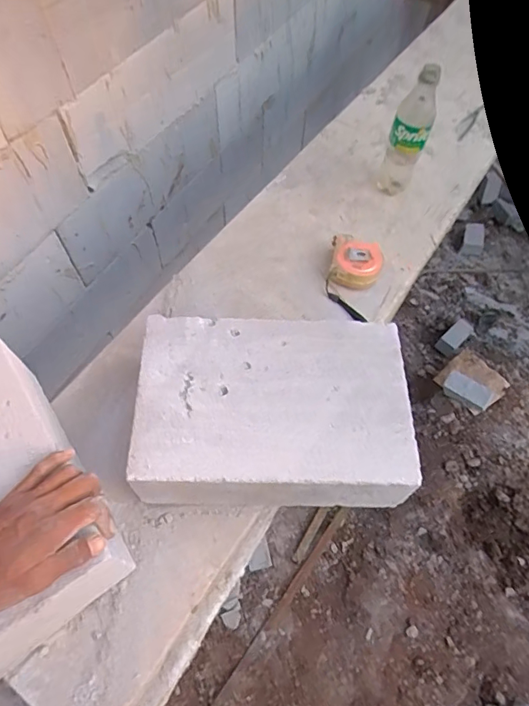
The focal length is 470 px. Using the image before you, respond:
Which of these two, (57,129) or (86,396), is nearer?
(86,396)

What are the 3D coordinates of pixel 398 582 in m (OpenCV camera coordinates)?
(0.571, 0.980, 2.020)

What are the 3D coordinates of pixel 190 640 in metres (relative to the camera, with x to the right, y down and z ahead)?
(-0.081, 0.316, 0.521)

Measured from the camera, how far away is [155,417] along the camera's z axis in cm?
50.3

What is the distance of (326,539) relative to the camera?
2.194m

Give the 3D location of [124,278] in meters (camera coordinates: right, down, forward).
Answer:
(-0.380, -0.202, 1.280)

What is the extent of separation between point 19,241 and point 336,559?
6.069 ft

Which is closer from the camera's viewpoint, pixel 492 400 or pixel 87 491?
pixel 87 491

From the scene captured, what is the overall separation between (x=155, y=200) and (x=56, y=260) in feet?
1.237

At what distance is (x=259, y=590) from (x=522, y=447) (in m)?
1.344

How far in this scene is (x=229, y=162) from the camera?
1568mm

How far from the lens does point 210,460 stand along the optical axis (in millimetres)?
481

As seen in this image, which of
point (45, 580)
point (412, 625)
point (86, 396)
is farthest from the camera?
point (412, 625)

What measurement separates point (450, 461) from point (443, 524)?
0.938 ft

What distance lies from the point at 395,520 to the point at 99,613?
1871 millimetres

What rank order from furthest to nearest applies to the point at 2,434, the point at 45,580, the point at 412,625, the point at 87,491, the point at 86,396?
the point at 412,625 > the point at 86,396 > the point at 2,434 > the point at 87,491 > the point at 45,580

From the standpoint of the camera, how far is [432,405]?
2.349 m

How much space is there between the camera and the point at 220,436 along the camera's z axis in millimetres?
497

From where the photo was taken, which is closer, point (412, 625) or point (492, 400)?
point (412, 625)

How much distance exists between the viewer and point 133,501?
22.00 inches

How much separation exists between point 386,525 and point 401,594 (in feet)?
0.912

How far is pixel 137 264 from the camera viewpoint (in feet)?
4.329

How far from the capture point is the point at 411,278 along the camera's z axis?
75.8 centimetres
